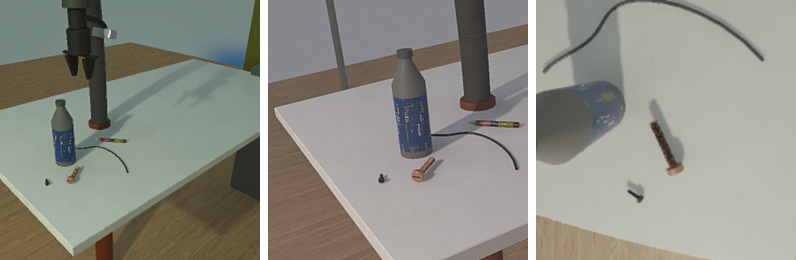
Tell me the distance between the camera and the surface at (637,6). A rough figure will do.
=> 388 millimetres
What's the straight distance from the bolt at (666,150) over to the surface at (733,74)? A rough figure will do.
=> 127 millimetres
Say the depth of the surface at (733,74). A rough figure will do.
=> 391 millimetres
